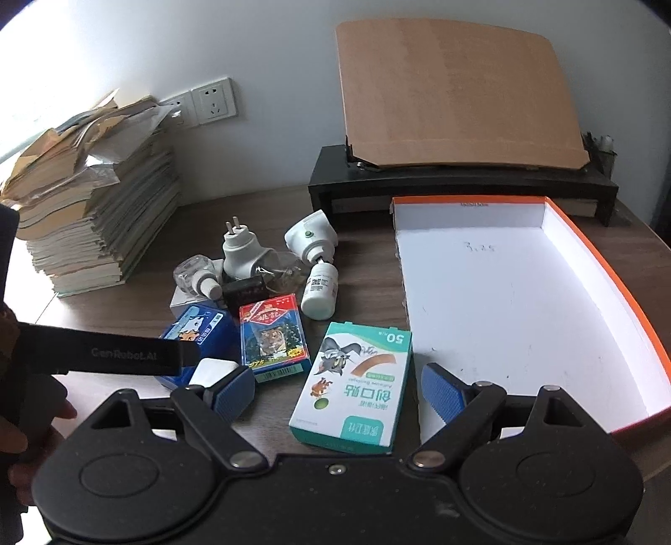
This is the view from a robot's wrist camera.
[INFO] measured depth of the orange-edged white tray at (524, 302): 28.5 centimetres.
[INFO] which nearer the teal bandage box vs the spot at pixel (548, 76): The teal bandage box.
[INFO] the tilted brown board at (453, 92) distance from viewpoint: 36.6 centimetres.
